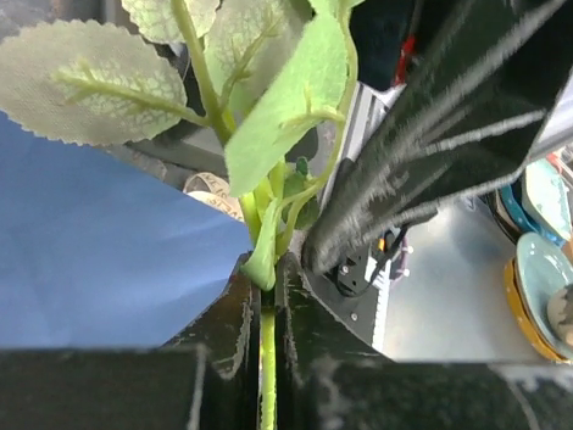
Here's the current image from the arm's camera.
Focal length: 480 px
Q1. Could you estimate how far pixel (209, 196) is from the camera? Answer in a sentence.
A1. The distance between the lens and pixel (209, 196) is 0.46 meters.

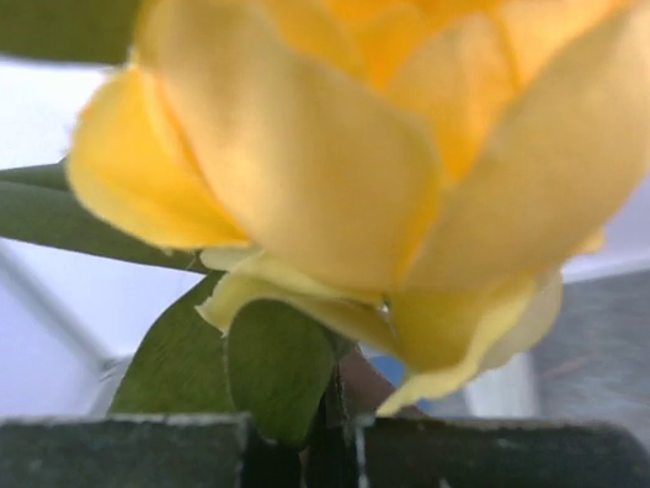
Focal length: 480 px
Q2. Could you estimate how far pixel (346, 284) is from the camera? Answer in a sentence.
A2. The distance between the lens and pixel (346, 284) is 0.07 meters.

